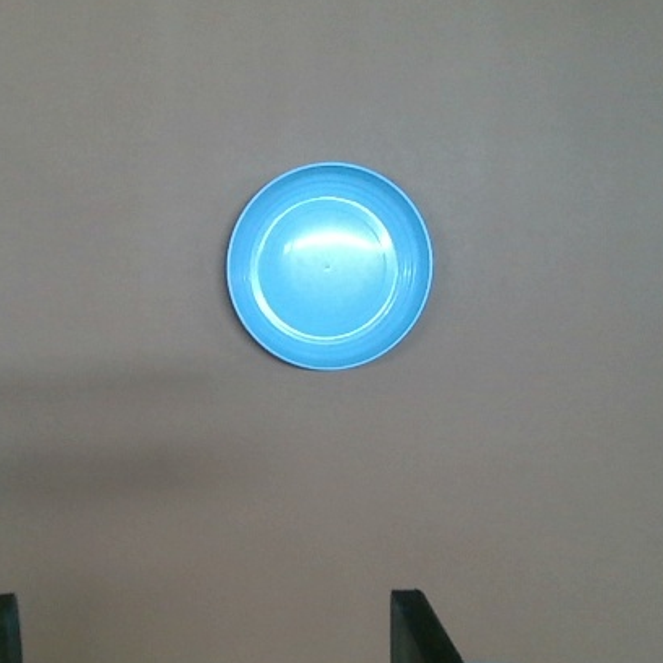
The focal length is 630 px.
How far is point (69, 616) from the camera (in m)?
0.678
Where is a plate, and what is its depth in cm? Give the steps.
Position in the image: (330, 254)
Edge pixels: (329, 163), (329, 369)
Size in pixels = 369 − 163 = 206 px
Real size ≈ 19.5 cm
Depth = focal length × real size / size in pixels = 630 × 19.5 / 206 = 59.6 cm
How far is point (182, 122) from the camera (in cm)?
60.1
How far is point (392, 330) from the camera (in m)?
0.612
